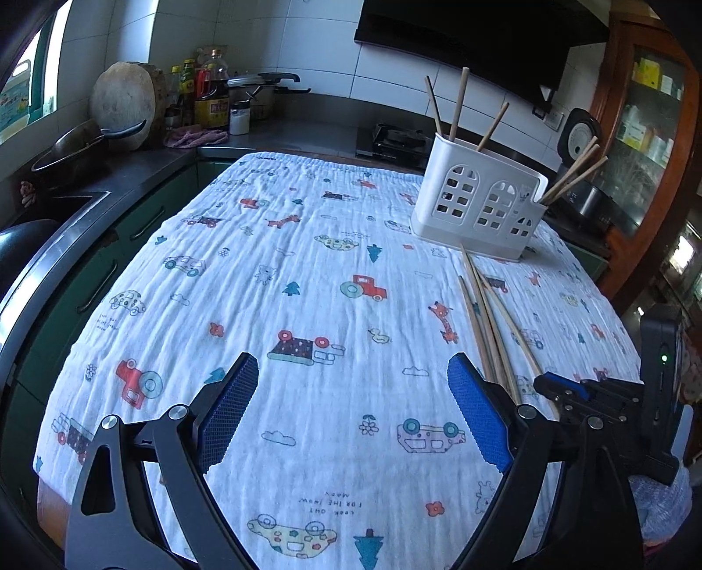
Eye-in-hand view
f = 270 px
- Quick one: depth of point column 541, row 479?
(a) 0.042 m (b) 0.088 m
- a
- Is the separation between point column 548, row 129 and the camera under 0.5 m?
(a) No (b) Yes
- a
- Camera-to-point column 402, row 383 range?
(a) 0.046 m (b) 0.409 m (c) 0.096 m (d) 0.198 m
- d
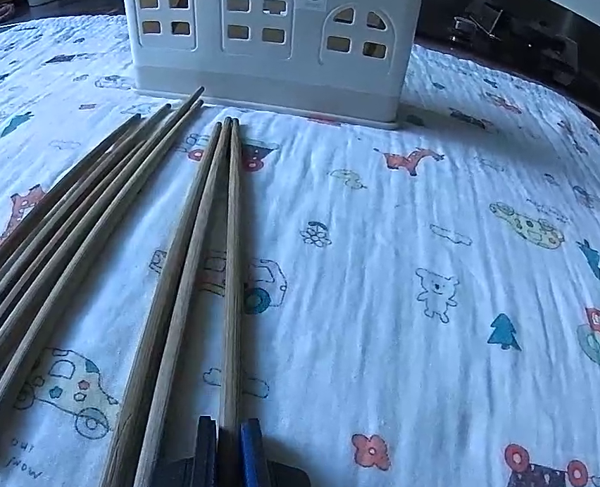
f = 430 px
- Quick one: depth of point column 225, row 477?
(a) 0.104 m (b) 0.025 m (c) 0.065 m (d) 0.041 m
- a
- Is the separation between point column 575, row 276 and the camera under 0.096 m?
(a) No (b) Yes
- a
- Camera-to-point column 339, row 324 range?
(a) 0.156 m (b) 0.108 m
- a
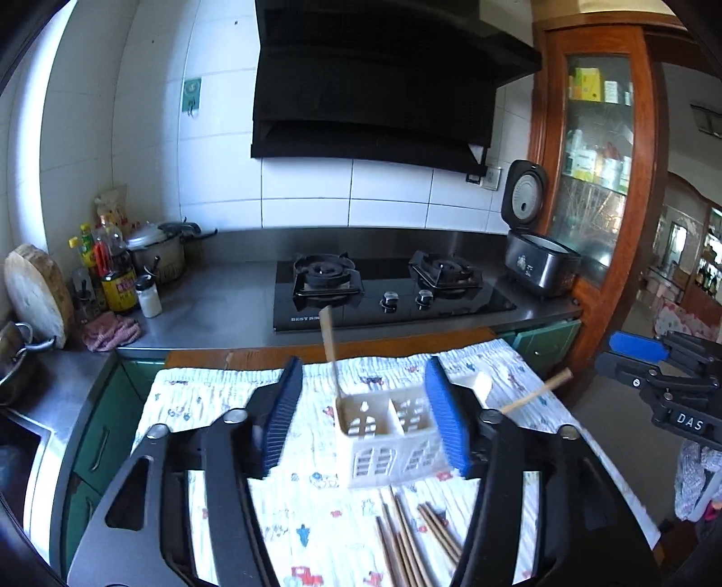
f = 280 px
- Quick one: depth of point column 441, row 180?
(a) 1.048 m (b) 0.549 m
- a
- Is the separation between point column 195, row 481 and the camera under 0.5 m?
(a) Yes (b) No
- a
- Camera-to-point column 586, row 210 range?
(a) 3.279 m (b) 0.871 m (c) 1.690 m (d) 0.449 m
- b
